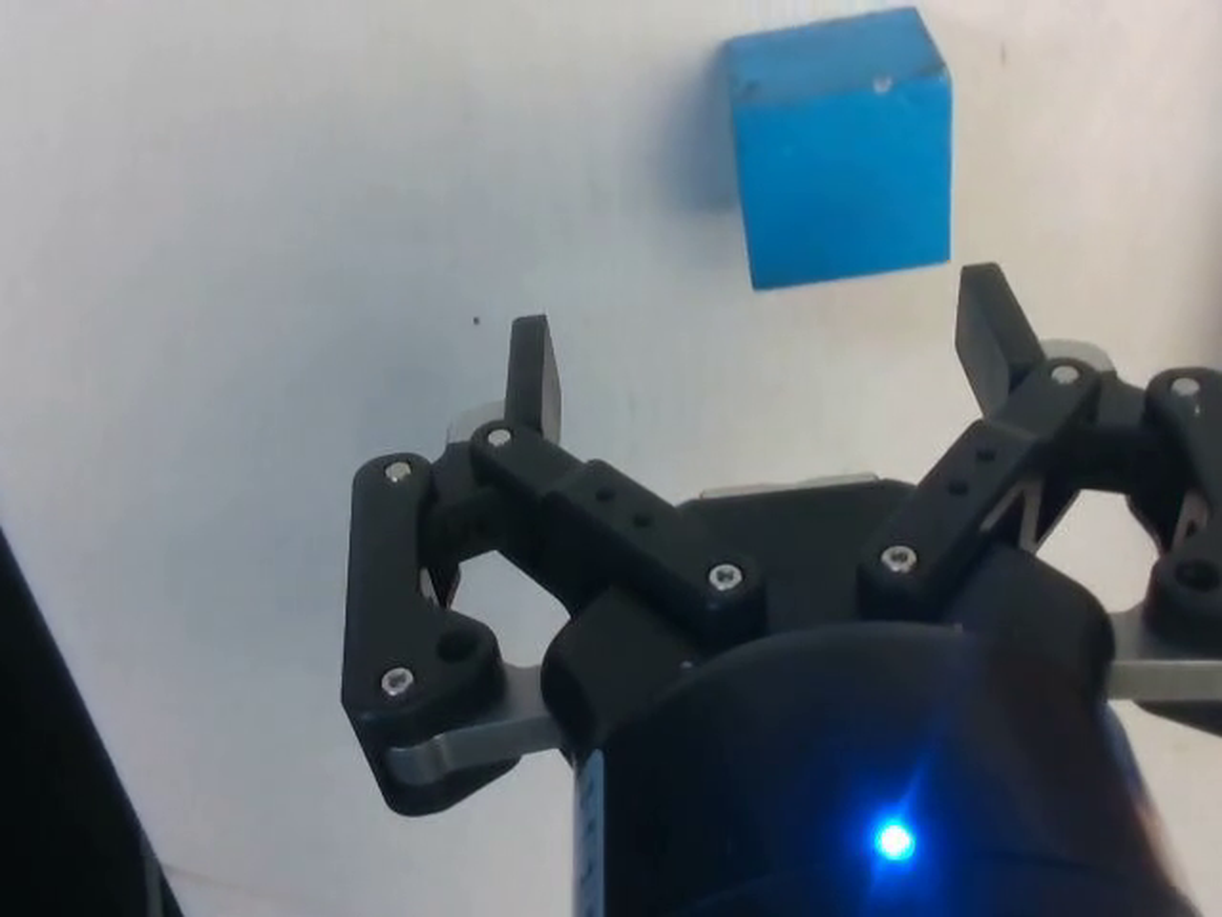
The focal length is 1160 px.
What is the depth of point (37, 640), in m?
0.468
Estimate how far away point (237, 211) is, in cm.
34.5
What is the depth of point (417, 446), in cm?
40.0
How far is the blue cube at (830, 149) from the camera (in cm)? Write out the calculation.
Real size: about 5.0 cm
Endpoints: (736, 163), (950, 133)
Size in pixels = sqrt((950 - 736)^2 + (163 - 133)^2) = 216 px
Depth = focal length * real size / size in pixels = 1160 * 5.0 / 216 = 26.9 cm
